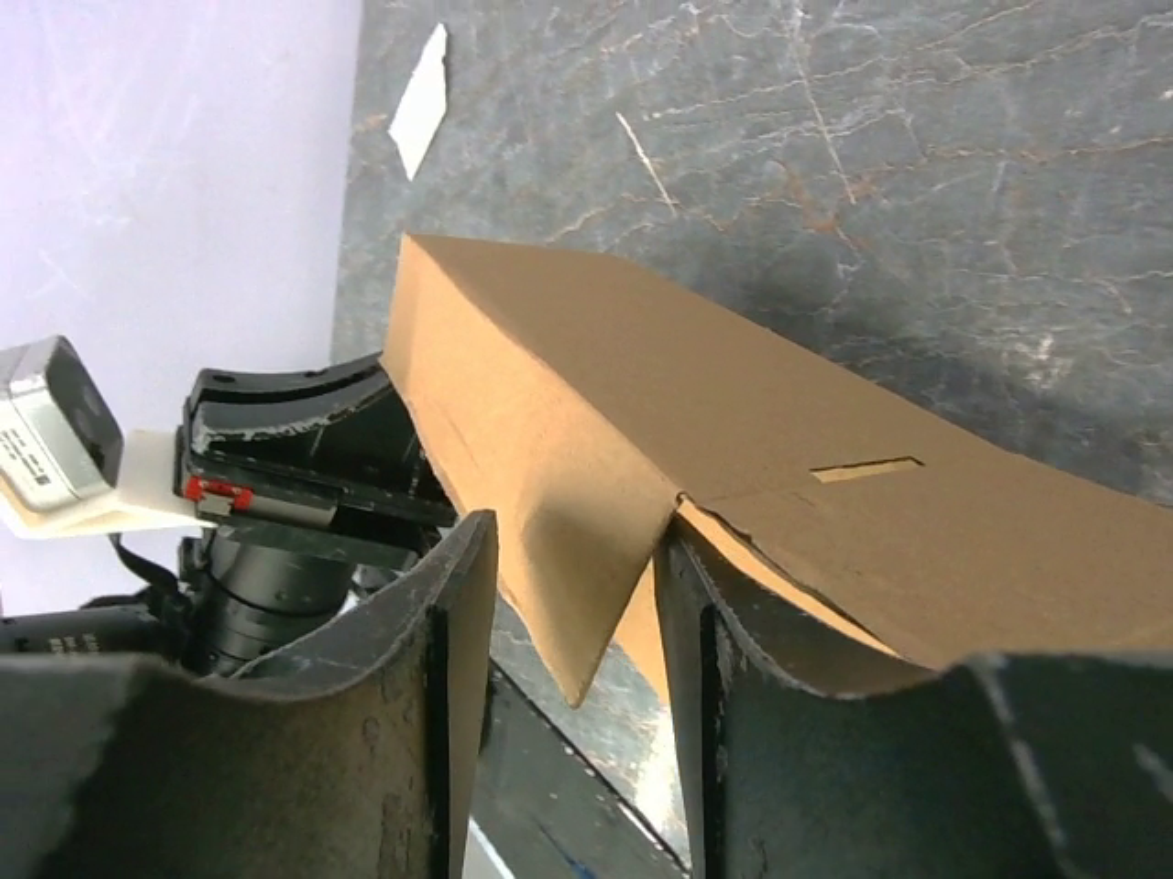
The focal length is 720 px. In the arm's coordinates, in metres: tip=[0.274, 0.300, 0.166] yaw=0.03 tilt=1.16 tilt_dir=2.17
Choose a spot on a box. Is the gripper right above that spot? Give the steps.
Box: at (587, 552)
Spot straight below the gripper: (572, 528)
Offset right in the picture ~ 0.007 m
Offset up in the picture ~ -0.004 m
Picture right, in the arm's axes = (cos(yaw), sin(yaw)) = (cos(0.03), sin(0.03)) = (1.000, 0.030)
Picture up, in the arm's axes = (-sin(yaw), cos(yaw)) = (-0.030, 1.000)
Move = offset right * picture right + offset up * picture up = 0.007 * (1.000, 0.030) + (-0.004) * (-0.030, 1.000) = (0.007, -0.004) m
New position = tip + move = (0.274, 0.300) + (0.007, -0.004) = (0.281, 0.296) m
Length of the move = sqrt(0.007**2 + (-0.004)**2) = 0.008 m
Lined up (within 0.02 m)? 0.008 < 0.02, so yes
